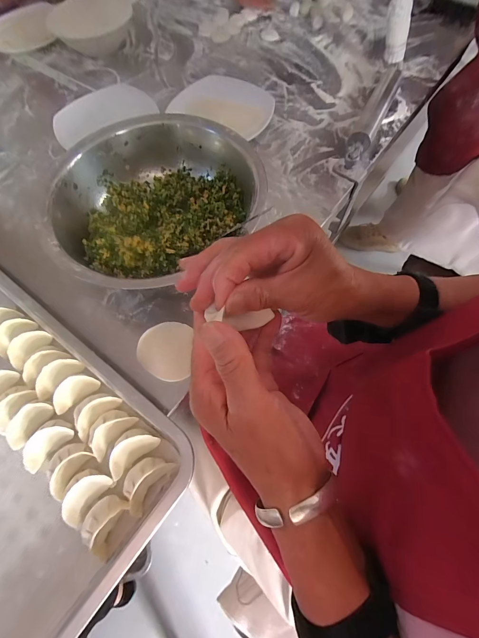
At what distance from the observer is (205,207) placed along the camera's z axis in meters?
0.412

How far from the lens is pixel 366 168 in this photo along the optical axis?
0.493m

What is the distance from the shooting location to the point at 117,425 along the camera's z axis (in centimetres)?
32.2

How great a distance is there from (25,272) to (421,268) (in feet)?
2.413

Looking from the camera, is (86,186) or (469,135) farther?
(469,135)

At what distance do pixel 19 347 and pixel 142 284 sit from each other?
178 millimetres

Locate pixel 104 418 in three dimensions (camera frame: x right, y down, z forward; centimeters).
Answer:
(-14.8, 11.0, 32.9)

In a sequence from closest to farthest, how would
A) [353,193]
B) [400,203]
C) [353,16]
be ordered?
[353,193] → [353,16] → [400,203]

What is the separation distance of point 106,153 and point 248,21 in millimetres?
579

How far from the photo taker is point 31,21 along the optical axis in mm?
701

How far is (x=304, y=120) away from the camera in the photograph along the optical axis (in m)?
0.546

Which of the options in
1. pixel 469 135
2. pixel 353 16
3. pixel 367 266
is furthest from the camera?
pixel 367 266

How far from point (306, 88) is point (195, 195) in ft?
1.168

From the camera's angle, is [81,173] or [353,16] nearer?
[81,173]

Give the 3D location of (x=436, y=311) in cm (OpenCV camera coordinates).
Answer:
(15.9, -0.6, 24.1)

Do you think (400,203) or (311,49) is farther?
(400,203)

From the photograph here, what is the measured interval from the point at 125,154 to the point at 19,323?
0.951 feet

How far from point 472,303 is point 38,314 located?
0.437 metres

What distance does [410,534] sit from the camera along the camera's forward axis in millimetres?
167

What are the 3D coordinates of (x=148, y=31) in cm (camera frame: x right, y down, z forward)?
(-22.6, -71.2, 74.0)

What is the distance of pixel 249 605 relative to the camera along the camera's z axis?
0.405m

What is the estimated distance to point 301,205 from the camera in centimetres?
46.8

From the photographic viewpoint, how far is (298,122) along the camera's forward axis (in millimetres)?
543
